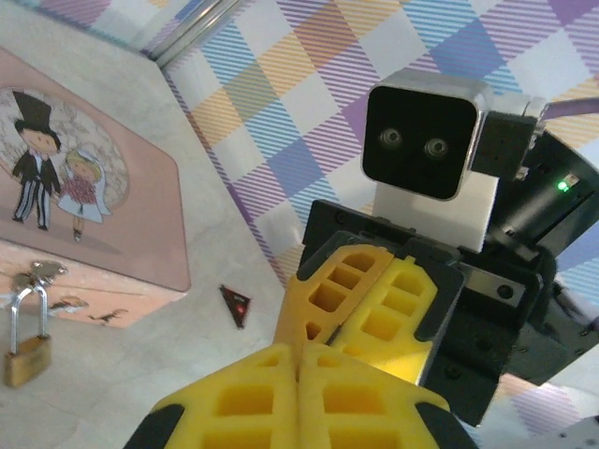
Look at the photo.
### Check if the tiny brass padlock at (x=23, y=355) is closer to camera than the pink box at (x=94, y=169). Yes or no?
Yes

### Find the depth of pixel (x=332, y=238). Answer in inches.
Around 5.9 in.

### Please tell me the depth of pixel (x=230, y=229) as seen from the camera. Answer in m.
The depth is 0.636 m.

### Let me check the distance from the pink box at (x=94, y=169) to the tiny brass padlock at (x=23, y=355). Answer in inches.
About 5.9 in apart.

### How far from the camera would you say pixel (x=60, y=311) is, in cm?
Roughly 30.0 cm from the viewpoint.

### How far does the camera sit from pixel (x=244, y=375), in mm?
That's 74 mm.

